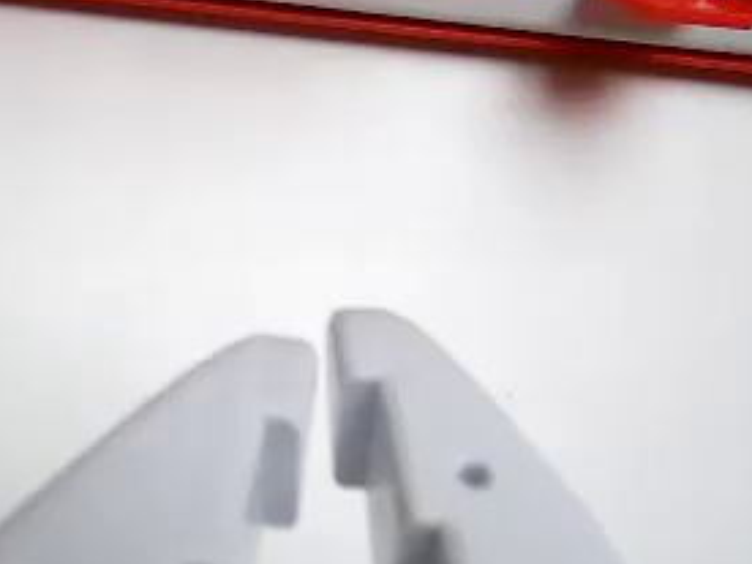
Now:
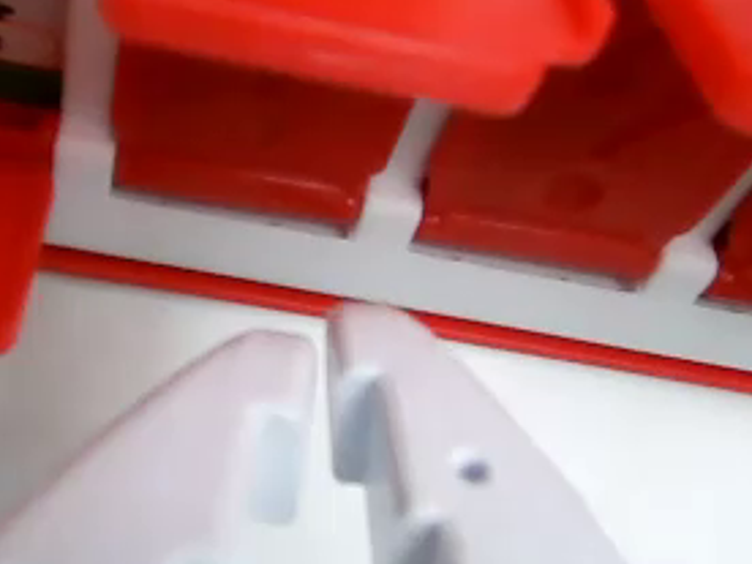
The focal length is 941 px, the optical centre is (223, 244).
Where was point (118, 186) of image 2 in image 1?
out of view
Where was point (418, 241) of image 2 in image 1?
out of view
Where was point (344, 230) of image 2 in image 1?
out of view
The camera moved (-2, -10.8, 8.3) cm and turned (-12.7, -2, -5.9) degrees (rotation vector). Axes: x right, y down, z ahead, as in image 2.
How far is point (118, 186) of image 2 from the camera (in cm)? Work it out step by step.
Same point in image 1: out of view, so can't triangulate
Depth by eye ~ 9.7 cm
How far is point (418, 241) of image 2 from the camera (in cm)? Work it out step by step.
Same point in image 1: out of view, so can't triangulate
Depth by eye ~ 9.8 cm
